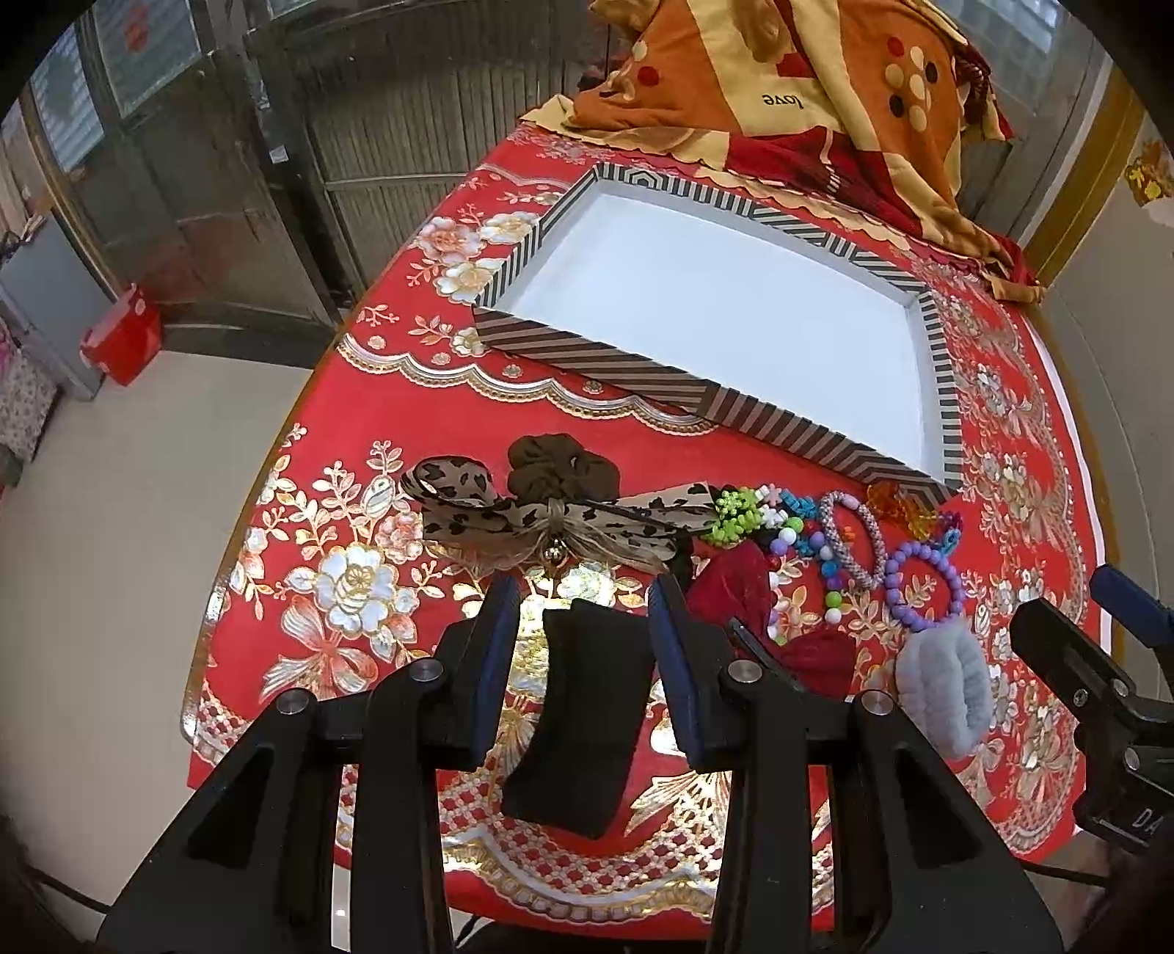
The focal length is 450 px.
Tell me the actual length of the brown scrunchie @ x=552, y=465. (Unit: inches)
Answer:
Roughly 2.0 inches
Measure how far the black pouch @ x=569, y=780 and the leopard bow @ x=467, y=514 are from each other. (Unit: inches)
Answer:
Roughly 4.7 inches
distance from camera to the striped box @ x=519, y=336? (Unit: inches)
Answer:
Roughly 10.2 inches
Estimate, in the real 3D scene, the distance from the brown scrunchie @ x=552, y=465 to the striped box @ x=519, y=336. (Unit: inches)
Answer:
Roughly 3.8 inches
Do you think the black pouch @ x=569, y=780 or the brown scrunchie @ x=552, y=465 is closer to the camera?
Answer:
The black pouch
